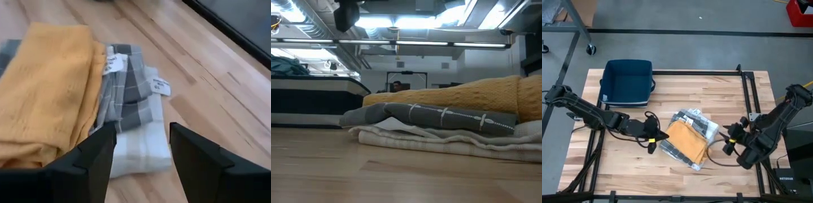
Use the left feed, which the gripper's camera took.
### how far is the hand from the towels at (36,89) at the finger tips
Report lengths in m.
0.189 m

